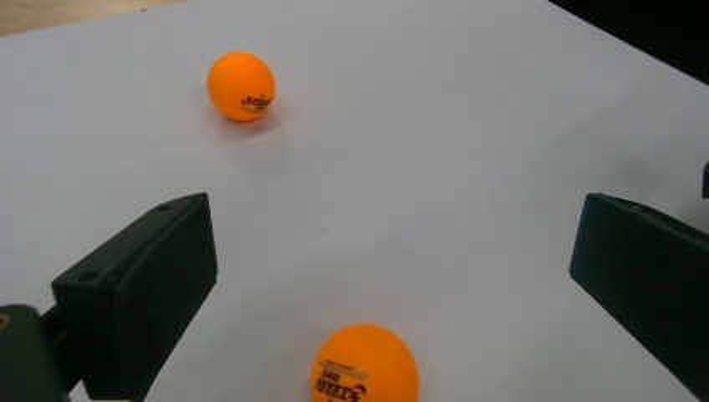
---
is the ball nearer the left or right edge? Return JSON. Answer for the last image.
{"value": "left"}
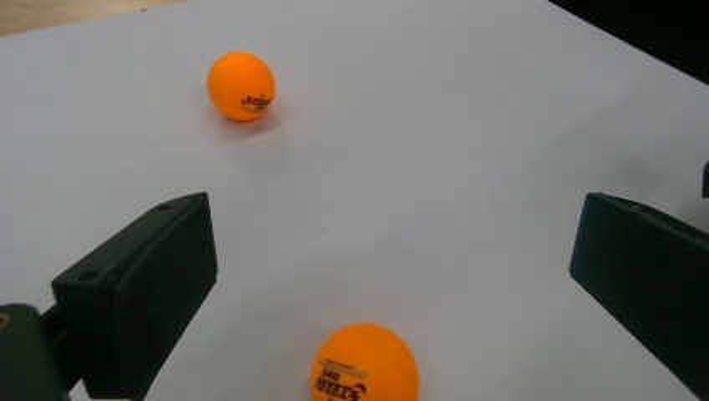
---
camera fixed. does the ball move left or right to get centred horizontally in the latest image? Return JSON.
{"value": "right"}
